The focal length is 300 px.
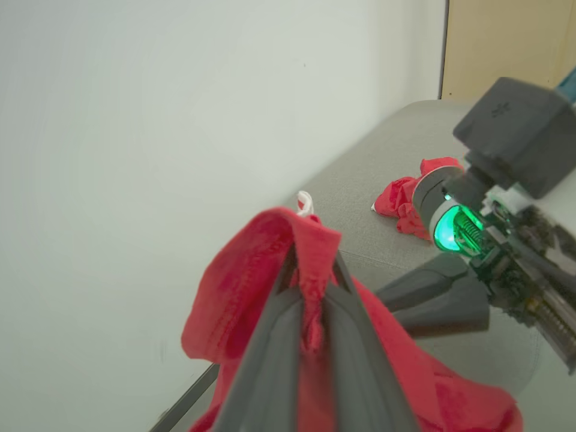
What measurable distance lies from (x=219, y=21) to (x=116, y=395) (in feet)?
2.198

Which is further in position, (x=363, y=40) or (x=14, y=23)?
(x=363, y=40)

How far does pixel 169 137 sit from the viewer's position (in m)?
0.490

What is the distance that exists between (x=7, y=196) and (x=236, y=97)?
37.2 centimetres

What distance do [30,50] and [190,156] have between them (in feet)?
0.796

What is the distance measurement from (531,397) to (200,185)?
775 millimetres

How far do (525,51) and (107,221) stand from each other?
169.4 cm

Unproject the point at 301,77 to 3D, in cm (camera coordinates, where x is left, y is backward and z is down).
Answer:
(-3.3, -69.1, -33.2)

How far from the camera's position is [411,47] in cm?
114.2

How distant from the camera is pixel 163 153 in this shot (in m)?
0.491

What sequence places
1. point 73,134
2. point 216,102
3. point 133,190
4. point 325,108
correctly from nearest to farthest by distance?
point 73,134, point 133,190, point 216,102, point 325,108

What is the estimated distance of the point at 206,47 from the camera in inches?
19.44

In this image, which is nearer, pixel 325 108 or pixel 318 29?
pixel 318 29

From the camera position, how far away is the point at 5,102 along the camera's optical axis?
336 millimetres

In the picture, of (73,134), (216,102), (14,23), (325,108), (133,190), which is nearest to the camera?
(14,23)

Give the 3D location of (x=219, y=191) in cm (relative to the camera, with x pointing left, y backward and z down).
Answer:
(13.4, -59.6, -4.9)

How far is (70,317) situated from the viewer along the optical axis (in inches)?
17.48

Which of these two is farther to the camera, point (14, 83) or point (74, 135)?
point (74, 135)

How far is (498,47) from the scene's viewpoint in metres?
1.263

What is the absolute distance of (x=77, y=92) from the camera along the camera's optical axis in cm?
38.4

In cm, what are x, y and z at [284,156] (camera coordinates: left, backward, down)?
(0.8, -71.6, -14.4)

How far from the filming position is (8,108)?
0.338 metres

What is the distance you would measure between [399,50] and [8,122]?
3.861 ft
